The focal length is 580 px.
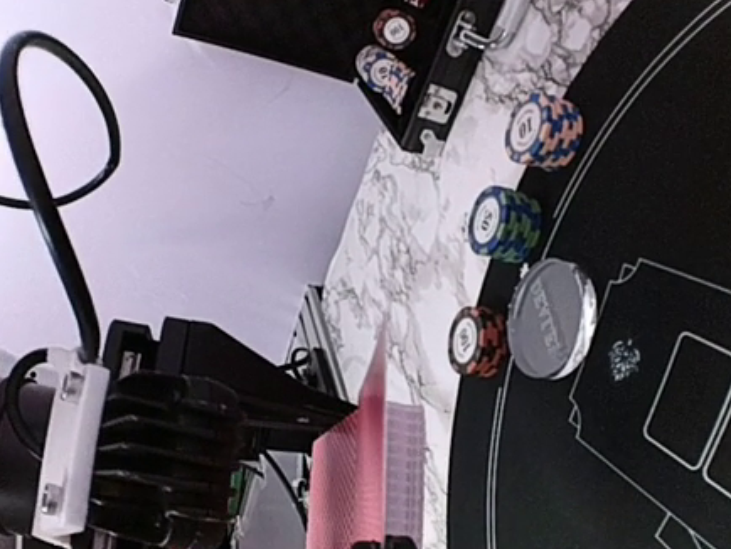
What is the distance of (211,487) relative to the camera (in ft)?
0.326

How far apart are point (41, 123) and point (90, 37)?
0.119 meters

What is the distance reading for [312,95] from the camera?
0.636 metres

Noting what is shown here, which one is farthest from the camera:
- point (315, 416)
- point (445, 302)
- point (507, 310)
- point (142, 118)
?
point (142, 118)

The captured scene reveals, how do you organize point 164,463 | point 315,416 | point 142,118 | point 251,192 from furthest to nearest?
point 251,192, point 142,118, point 315,416, point 164,463

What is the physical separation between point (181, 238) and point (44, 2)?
0.332 meters

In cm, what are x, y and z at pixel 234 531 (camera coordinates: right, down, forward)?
(-23.6, 46.1, 96.1)

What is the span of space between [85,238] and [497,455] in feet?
1.921

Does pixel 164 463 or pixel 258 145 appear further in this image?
pixel 258 145

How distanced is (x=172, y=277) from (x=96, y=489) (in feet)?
2.155

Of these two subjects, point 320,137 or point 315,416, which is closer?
point 315,416

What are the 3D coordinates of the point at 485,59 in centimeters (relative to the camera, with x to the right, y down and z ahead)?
(8.9, -15.9, 40.6)

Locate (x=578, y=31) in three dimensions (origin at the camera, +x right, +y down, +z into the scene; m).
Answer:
(0.124, -0.142, 0.304)

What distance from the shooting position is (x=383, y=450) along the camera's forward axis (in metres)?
0.167

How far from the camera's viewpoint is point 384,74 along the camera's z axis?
542 millimetres

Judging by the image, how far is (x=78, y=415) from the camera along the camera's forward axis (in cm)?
10.9

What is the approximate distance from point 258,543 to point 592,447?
0.684m

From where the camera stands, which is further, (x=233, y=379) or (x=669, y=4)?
(x=669, y=4)

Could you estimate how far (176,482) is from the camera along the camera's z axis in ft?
0.320

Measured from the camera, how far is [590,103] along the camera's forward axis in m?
0.283

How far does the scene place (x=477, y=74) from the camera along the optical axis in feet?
1.362

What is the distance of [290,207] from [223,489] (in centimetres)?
62.0

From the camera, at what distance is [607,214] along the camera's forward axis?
259 millimetres
